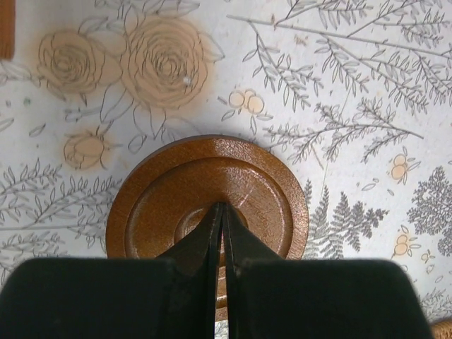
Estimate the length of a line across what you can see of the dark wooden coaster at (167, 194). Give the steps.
Physical size ≈ 9.8 cm
Opposite edges: (117, 196), (304, 197)
Size in the image = √((304 − 117)² + (197 − 196)²) = 187 px
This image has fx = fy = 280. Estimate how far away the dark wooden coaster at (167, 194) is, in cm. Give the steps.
Distance = focal length × physical size / size in the image = 280 × 9.8 / 187 = 14.7 cm
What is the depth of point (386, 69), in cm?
15.1
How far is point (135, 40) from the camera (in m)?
0.123
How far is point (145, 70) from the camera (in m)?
0.127
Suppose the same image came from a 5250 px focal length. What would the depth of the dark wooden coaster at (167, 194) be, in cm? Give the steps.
Distance = focal length × physical size / size in the image = 5250 × 9.8 / 187 = 275.1 cm
